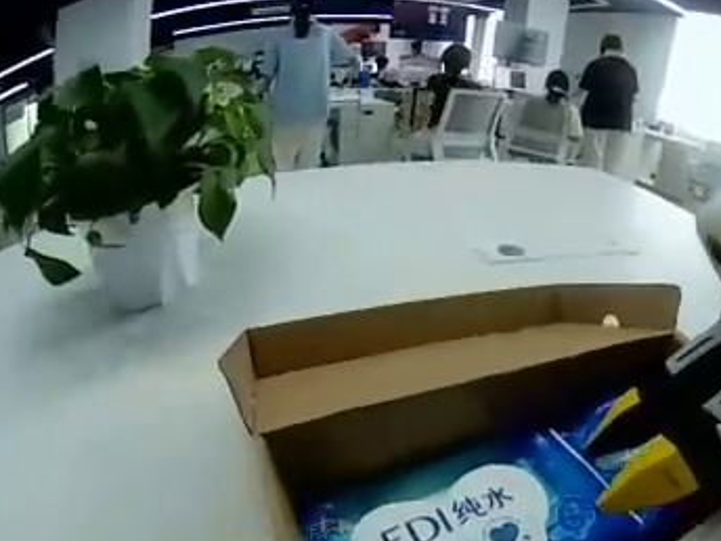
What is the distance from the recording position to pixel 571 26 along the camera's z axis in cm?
516.9

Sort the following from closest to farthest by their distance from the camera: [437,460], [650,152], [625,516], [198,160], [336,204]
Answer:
[625,516]
[437,460]
[198,160]
[336,204]
[650,152]

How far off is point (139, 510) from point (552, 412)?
0.30 metres

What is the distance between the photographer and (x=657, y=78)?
412.8cm

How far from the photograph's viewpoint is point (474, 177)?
99.6 cm

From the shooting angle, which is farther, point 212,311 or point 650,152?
point 650,152

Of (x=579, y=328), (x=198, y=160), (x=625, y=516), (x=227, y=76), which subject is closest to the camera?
(x=625, y=516)

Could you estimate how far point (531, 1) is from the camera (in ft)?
15.68

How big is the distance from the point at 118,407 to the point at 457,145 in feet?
8.30

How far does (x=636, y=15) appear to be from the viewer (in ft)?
14.06

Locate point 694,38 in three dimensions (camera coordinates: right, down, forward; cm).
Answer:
(348.9, -303.9, 357.9)

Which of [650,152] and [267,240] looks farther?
[650,152]

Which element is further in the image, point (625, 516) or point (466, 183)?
point (466, 183)

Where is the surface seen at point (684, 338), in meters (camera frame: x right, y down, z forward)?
(0.229, 0.040, 0.252)

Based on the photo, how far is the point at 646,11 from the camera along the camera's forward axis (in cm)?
412.7

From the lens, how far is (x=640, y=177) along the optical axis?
3.99 metres

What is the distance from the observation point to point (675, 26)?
3786 millimetres

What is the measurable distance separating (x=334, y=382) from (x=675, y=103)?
5486 mm

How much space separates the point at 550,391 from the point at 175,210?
16.77 inches

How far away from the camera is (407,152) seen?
287.1 cm

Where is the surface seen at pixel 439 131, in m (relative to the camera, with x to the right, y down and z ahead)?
(0.418, -0.835, 2.510)

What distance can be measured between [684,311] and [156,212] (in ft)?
2.12

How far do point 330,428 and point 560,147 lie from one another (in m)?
3.27
